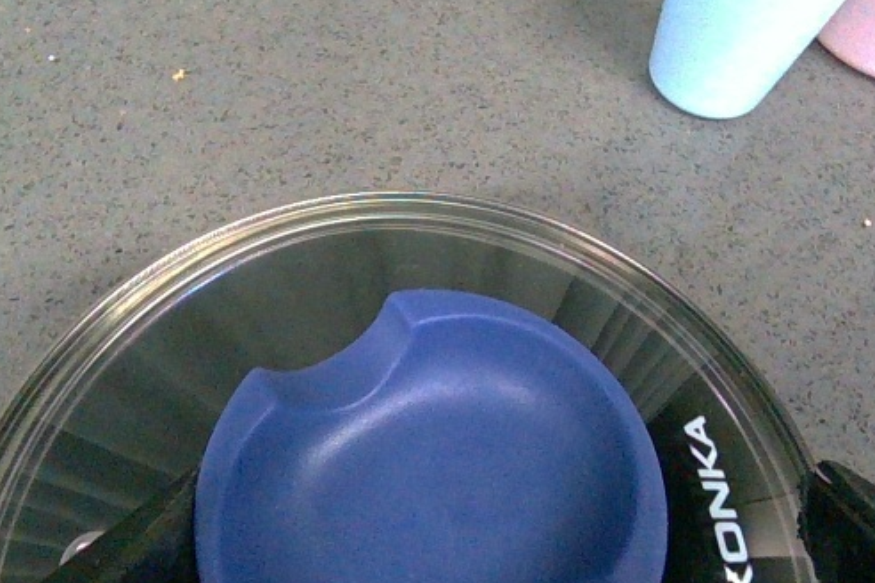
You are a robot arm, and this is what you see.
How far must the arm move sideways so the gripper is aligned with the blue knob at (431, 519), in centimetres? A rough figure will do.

Left: 1 centimeter.

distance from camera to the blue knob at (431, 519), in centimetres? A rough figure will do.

10 centimeters.

